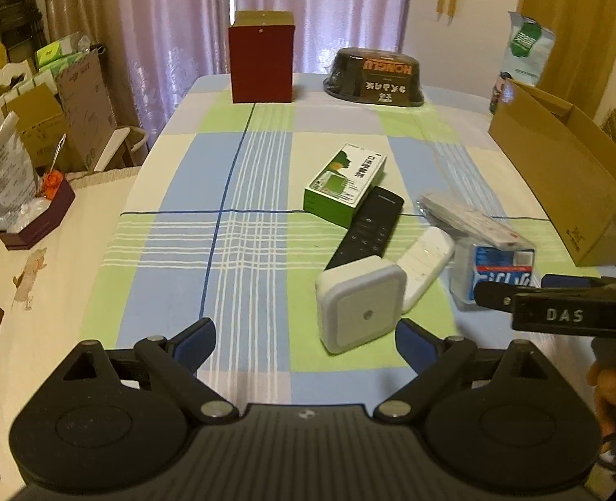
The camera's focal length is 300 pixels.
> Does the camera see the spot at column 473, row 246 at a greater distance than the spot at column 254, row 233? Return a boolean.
false
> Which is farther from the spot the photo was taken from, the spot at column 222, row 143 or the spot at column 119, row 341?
the spot at column 222, row 143
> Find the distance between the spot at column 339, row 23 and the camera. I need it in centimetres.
approx. 112.2 centimeters
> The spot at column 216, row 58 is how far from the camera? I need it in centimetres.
approx. 119.5 centimeters
